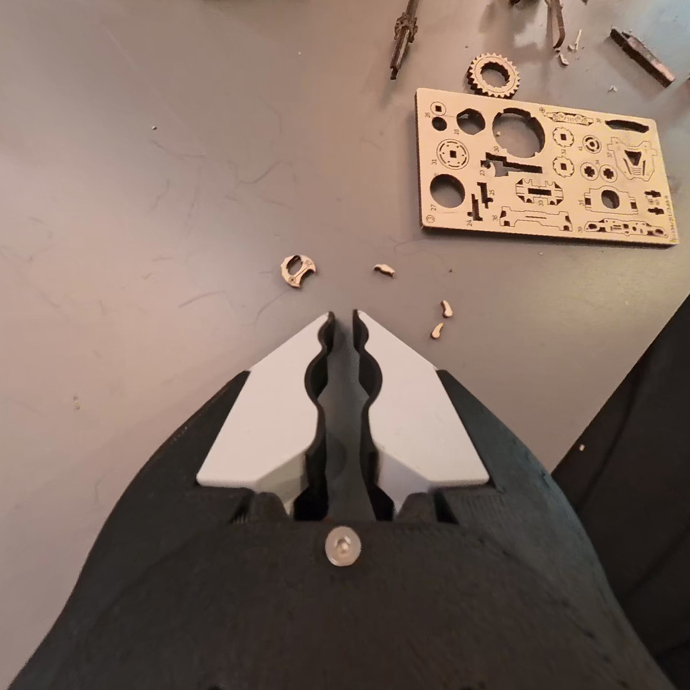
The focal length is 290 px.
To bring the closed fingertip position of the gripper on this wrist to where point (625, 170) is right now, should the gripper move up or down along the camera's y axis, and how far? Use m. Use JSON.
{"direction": "up", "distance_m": 0.096}

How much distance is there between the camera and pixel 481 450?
0.069 meters

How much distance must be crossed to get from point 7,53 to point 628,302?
1.261 ft

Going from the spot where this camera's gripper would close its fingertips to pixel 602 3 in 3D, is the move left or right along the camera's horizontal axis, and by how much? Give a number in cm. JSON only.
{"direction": "right", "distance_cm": 18.9}

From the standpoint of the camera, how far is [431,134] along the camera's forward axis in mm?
170

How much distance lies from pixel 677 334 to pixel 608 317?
0.053 meters

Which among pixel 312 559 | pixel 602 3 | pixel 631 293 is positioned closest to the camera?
pixel 312 559

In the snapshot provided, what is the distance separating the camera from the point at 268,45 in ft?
0.590

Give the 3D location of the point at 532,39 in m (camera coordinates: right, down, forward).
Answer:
(0.131, -0.213, 0.201)

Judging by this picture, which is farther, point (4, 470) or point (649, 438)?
point (649, 438)

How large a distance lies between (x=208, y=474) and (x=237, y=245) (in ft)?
0.417

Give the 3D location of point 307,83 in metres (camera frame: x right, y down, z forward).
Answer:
(-0.023, -0.161, 0.178)

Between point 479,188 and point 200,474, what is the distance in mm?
194

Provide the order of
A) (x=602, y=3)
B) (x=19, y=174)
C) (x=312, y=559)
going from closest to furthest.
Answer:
(x=312, y=559)
(x=19, y=174)
(x=602, y=3)

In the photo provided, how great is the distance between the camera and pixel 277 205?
0.163 metres

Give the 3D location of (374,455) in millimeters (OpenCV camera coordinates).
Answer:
(7, 27, 70)

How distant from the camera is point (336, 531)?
0.169 ft

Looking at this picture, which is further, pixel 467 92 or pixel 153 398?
pixel 467 92

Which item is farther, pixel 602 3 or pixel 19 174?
pixel 602 3

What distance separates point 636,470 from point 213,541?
0.222m

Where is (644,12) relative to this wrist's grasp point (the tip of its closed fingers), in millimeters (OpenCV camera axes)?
(224, -233, 64)

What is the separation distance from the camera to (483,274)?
0.552 ft

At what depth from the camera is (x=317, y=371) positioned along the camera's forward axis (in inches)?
3.96

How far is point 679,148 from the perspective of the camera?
19.7cm

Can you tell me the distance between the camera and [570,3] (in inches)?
8.29

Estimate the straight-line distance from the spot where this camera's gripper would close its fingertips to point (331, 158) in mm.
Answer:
97

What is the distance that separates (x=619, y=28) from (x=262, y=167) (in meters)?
0.281
